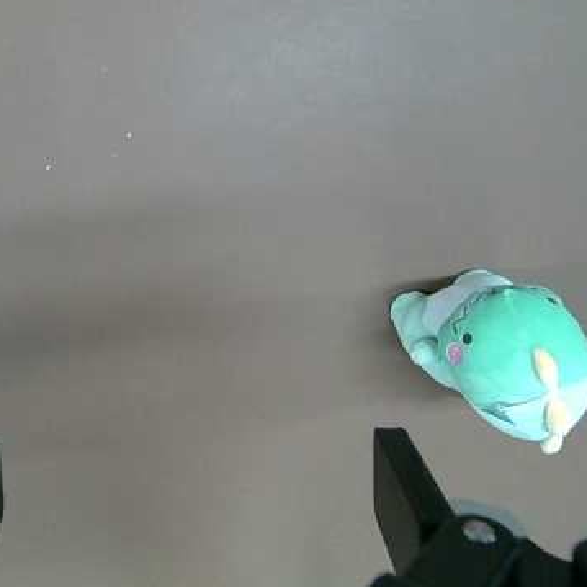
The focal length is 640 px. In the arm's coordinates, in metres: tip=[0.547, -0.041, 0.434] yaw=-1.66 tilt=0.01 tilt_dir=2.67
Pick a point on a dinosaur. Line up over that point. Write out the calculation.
Dinosaur: at (502, 358)
Spot straight below the gripper: (215, 217)
Gap right in the image ≈ 0.200 m
Gap up in the image ≈ -0.078 m
Image right, in the arm's axes = (cos(yaw), sin(yaw)) = (cos(-1.66), sin(-1.66)) = (-0.089, -0.996)
Image up, in the arm's axes = (-sin(yaw), cos(yaw)) = (0.996, -0.089)
Move = gap right × image right + gap up × image up = 0.200 × (-0.089, -0.996) + (-0.078) × (0.996, -0.089) = (-0.095, -0.192) m
Target = tip + move = (0.547, -0.041) + (-0.095, -0.192) = (0.452, -0.233) m
Length of the move = √((-0.095)² + (-0.192)²) = 0.214 m
Already lined up (within 0.02 m)? 0.214 ≥ 0.02, so no
